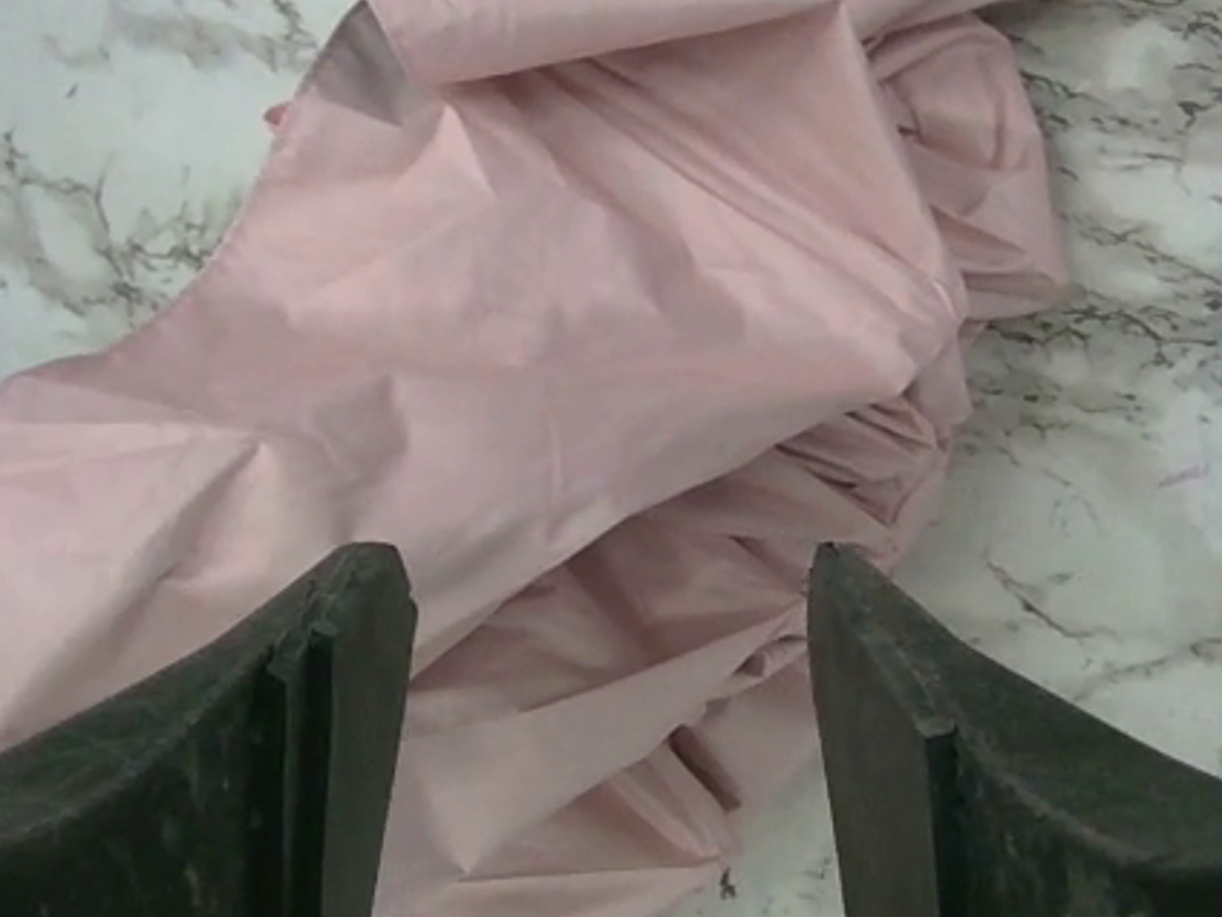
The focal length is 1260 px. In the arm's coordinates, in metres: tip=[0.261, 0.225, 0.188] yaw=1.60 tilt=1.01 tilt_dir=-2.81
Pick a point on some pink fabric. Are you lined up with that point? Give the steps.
Pink fabric: pixel (551, 350)
Going straight down, the gripper lands at: (943, 531)
Offset right in the picture ≈ -0.044 m
Offset up in the picture ≈ 0.036 m
Picture right, in the arm's axes = (cos(yaw), sin(yaw)) = (cos(1.60), sin(1.60)) = (-0.029, 1.000)
Picture up, in the arm's axes = (-sin(yaw), cos(yaw)) = (-1.000, -0.029)
Move = offset right × picture right + offset up × picture up = -0.044 × (-0.029, 1.000) + 0.036 × (-1.000, -0.029) = (-0.035, -0.045) m
Target = tip + move = (0.261, 0.225) + (-0.035, -0.045) = (0.226, 0.180) m
Length of the move = √((-0.035)² + (-0.045)²) = 0.057 m
Lined up (within 0.02 m)? 0.057 ≥ 0.02, so no
